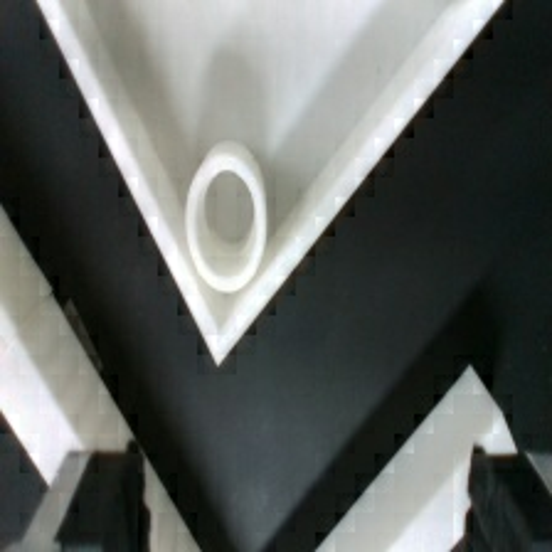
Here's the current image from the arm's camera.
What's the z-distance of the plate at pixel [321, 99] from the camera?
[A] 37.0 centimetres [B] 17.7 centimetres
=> [B]
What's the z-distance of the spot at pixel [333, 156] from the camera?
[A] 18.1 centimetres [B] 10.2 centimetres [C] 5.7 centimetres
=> [A]
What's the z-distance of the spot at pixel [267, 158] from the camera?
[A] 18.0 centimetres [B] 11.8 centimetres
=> [A]
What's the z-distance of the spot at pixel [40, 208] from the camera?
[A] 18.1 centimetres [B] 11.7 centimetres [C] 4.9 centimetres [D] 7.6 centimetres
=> [A]
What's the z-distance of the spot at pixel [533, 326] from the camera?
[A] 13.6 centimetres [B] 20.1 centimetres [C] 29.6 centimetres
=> [B]
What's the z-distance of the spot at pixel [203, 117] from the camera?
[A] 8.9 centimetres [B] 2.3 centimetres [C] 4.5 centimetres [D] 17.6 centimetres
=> [D]
